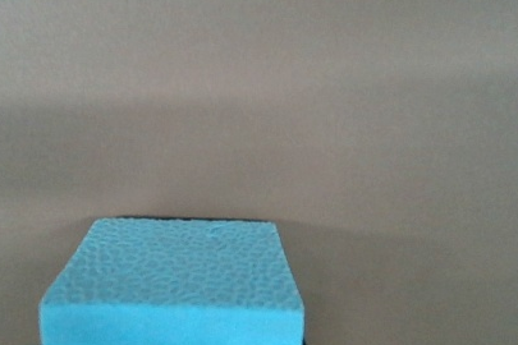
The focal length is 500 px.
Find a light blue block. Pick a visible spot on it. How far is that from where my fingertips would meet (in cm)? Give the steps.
Where the fingertips would meet: pixel (182, 338), depth ≈ 16.4 cm
Light blue block: pixel (154, 295), depth ≈ 11.1 cm
Ahead = object depth - fingertip depth = 11.1 - 16.4 = -5.3 cm
Right of the fingertips ≈ -0.3 cm
Down from the fingertips ≈ -3.0 cm
Straight-line distance = √(ahead² + right² + down²) = √((-5.3)² + (-0.3)² + (-3.0)²) = 6.1 cm
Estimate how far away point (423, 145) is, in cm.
15.5
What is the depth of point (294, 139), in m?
0.157
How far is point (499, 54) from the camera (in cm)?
14.6
